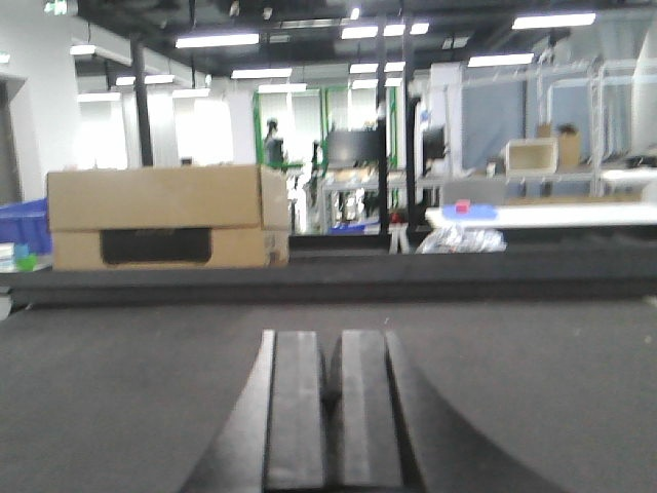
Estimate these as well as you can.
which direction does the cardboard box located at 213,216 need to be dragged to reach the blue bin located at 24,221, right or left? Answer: Left.
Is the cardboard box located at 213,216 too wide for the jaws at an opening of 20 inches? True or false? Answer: False.
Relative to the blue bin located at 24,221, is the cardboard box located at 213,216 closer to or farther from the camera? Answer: Closer.
